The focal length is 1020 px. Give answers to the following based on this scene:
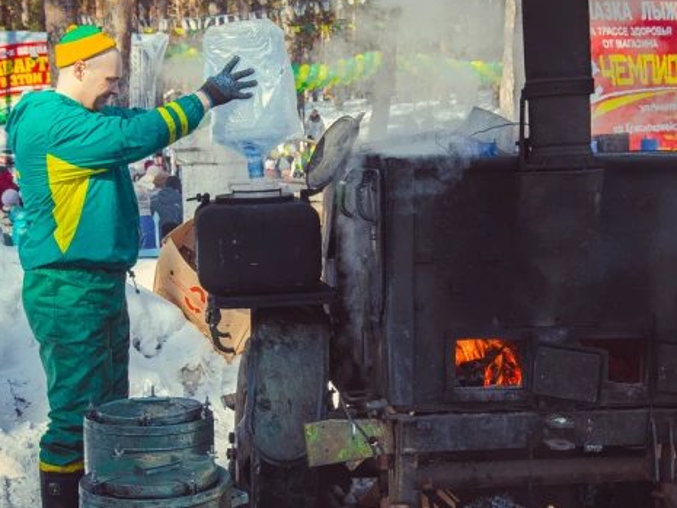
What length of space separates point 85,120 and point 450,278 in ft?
5.34

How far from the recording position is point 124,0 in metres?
12.4

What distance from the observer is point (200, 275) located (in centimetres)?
432

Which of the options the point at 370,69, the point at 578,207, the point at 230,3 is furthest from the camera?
the point at 230,3

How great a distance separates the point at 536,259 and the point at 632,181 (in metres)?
0.47

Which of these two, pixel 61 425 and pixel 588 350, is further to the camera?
pixel 61 425

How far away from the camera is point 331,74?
44.9 feet

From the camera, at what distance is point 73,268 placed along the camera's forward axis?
14.1ft

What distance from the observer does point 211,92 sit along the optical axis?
435 centimetres

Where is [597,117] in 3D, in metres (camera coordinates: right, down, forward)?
(4.13, -2.18, 16.21)

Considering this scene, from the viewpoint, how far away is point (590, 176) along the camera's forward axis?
3.58 m

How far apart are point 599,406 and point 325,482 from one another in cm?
136

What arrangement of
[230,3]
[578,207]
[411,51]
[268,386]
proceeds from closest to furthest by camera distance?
[578,207], [268,386], [411,51], [230,3]

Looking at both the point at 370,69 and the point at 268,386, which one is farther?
the point at 370,69

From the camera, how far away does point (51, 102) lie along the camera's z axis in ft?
14.1

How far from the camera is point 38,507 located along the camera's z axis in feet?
17.3

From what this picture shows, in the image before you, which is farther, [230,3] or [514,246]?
[230,3]

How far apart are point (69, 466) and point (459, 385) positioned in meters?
1.72

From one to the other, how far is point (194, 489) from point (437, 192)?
4.54ft

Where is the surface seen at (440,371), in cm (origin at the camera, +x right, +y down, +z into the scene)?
(38, 44, 384)

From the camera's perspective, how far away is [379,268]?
3843 mm

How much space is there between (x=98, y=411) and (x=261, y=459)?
687mm

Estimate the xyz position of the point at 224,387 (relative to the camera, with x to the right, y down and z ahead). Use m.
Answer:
(-0.84, 1.00, 7.65)
